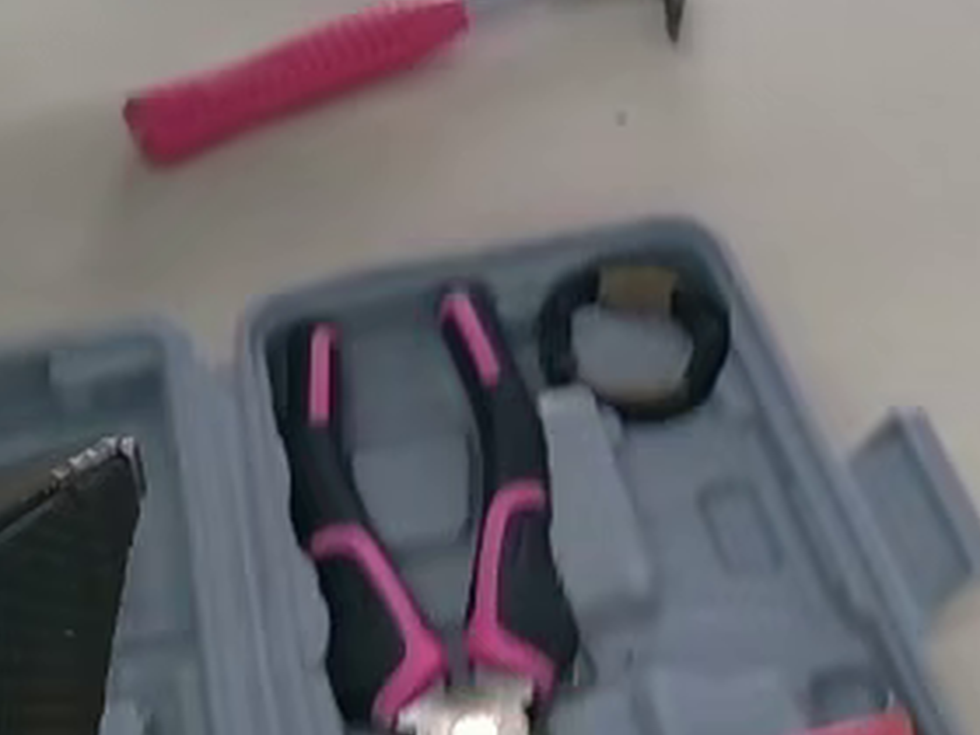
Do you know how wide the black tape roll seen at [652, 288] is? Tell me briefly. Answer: The black tape roll seen at [652, 288]: about 1.7 inches.
